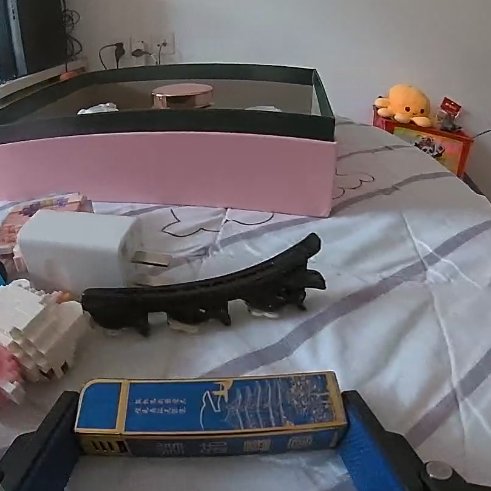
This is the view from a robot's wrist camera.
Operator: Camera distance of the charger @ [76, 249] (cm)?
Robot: approx. 13.4cm
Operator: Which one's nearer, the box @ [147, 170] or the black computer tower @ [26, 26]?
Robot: the box
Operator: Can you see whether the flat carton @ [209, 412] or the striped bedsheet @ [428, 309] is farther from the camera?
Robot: the striped bedsheet
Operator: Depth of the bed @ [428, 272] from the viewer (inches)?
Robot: approx. 6.3in
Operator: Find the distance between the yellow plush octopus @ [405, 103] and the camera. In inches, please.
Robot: approx. 35.8in
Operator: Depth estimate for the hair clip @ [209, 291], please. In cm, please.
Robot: approx. 13.5cm
